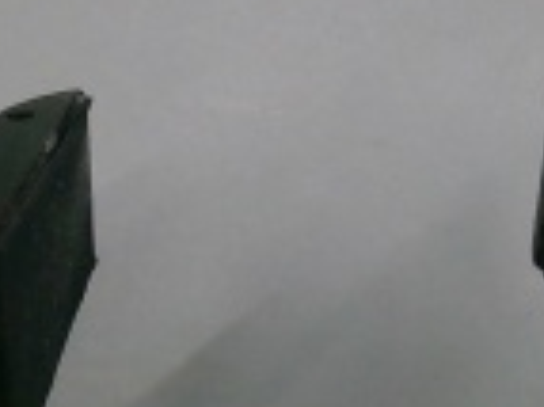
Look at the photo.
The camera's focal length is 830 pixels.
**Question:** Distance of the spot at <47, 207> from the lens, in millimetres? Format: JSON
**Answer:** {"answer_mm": 83}

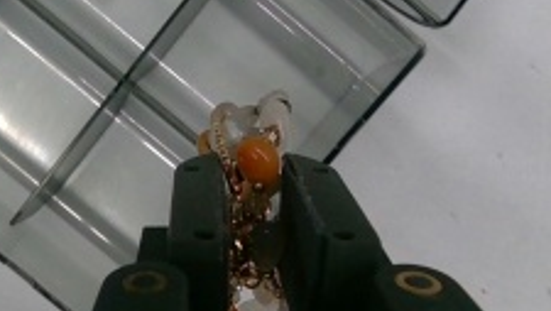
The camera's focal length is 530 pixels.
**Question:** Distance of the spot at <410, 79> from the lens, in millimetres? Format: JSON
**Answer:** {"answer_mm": 194}

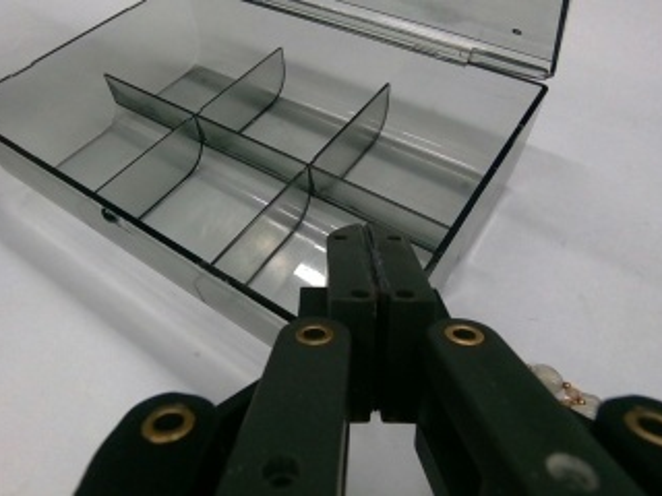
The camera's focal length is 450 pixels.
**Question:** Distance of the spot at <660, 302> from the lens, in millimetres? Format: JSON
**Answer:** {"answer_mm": 155}

